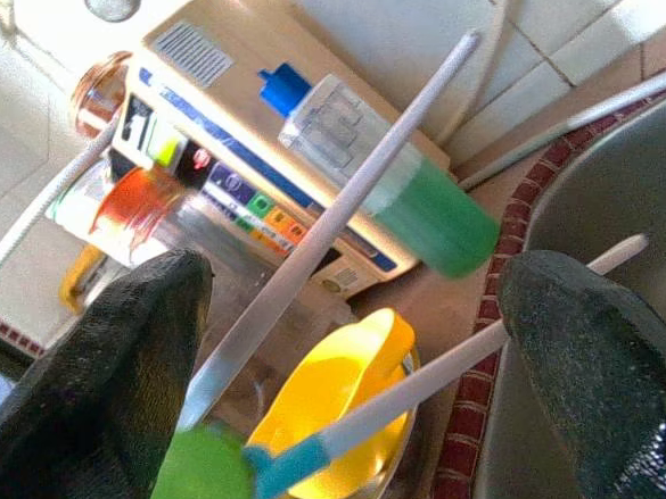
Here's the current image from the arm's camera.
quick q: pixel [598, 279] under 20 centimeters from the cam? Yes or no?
Yes

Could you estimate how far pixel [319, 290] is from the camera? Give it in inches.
That's 17.2 inches.

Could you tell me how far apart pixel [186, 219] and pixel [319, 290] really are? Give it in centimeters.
Around 13.7 centimeters.

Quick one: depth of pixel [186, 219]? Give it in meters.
It's 0.400 meters away.

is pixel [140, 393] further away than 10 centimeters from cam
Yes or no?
No

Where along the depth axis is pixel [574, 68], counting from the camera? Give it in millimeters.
I'd estimate 378 millimeters.

